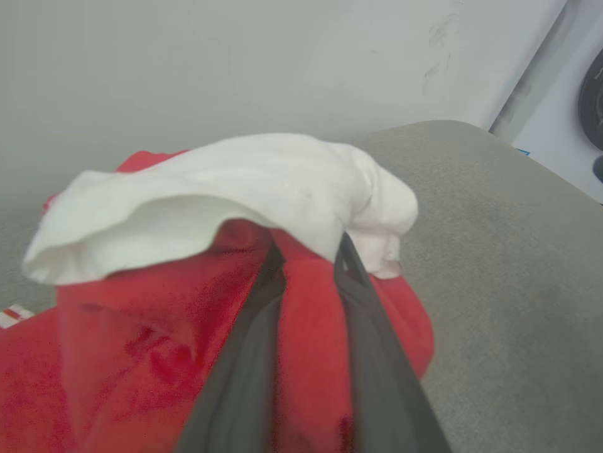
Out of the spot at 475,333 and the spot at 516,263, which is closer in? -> The spot at 475,333.
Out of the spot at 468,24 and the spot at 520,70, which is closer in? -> The spot at 468,24.
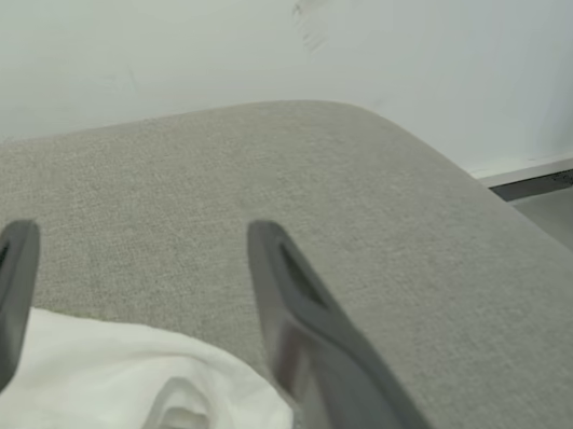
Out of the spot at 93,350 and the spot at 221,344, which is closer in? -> The spot at 93,350.
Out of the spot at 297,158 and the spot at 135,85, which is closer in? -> The spot at 297,158.
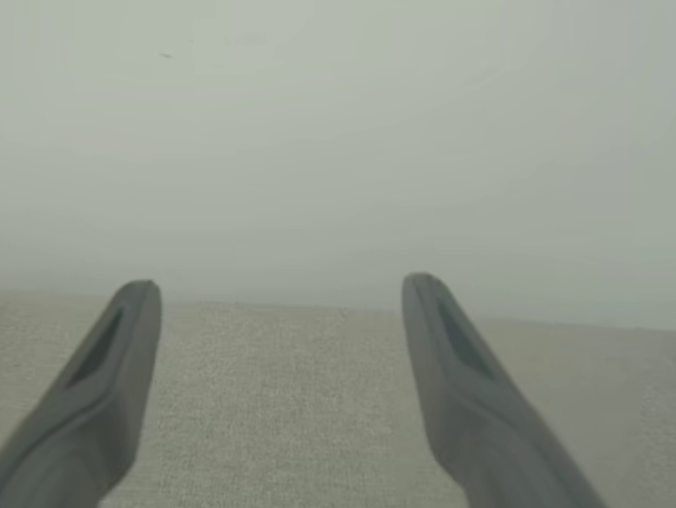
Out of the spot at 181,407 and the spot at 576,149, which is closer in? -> The spot at 181,407.
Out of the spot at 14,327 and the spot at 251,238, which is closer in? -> The spot at 14,327.
